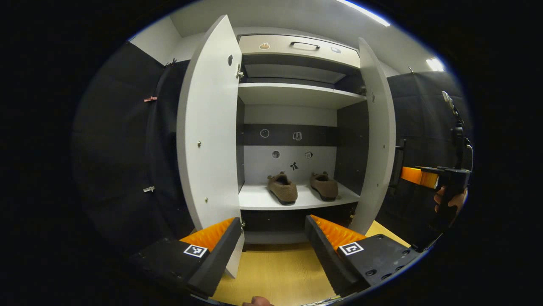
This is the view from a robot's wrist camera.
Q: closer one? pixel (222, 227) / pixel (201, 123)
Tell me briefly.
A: Should be pixel (222, 227).
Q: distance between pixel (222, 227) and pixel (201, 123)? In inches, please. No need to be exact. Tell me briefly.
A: Close to 6 inches.
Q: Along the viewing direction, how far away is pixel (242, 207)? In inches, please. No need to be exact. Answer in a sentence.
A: It's roughly 16 inches from the lens.
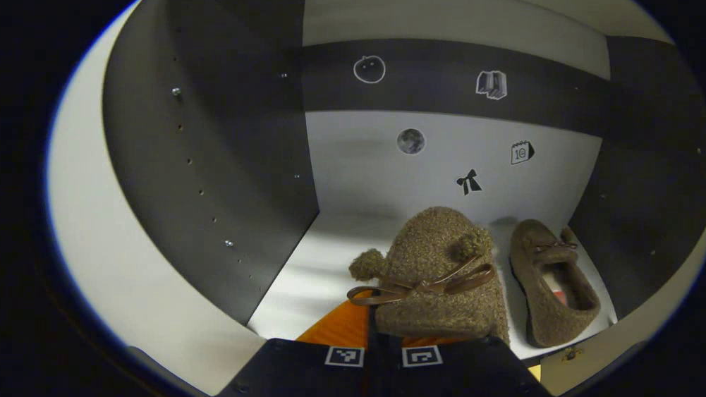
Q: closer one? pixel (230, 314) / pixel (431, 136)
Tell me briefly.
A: Should be pixel (230, 314).
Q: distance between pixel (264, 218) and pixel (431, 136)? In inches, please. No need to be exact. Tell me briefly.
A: Close to 10 inches.
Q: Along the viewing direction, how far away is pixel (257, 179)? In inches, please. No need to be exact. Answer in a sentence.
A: It's roughly 9 inches from the lens.
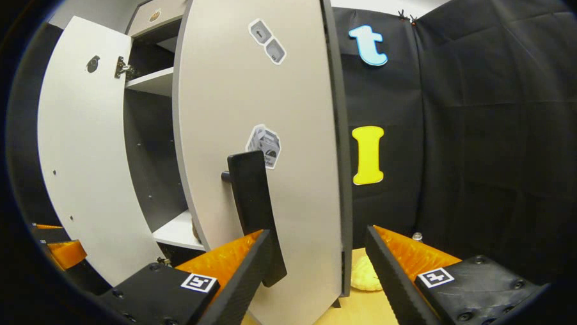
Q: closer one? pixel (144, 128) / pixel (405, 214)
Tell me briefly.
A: Should be pixel (144, 128).
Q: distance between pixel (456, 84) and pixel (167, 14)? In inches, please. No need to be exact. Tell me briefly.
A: Close to 45 inches.
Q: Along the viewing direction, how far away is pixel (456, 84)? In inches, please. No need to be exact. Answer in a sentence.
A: It's roughly 25 inches from the lens.
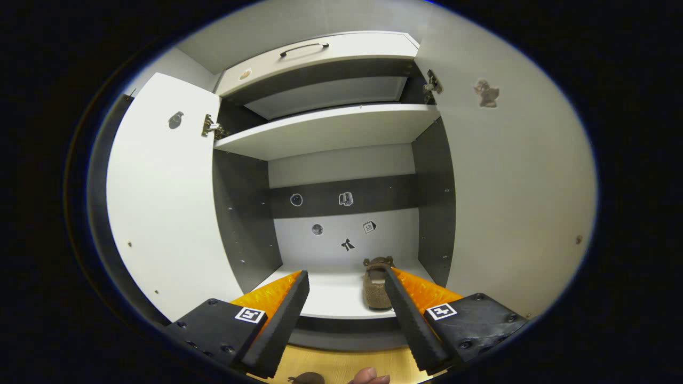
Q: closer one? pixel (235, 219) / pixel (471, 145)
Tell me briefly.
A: Should be pixel (471, 145).
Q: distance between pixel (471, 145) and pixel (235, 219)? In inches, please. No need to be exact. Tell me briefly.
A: Close to 20 inches.
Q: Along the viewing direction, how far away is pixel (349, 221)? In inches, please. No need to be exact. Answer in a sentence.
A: It's roughly 22 inches from the lens.
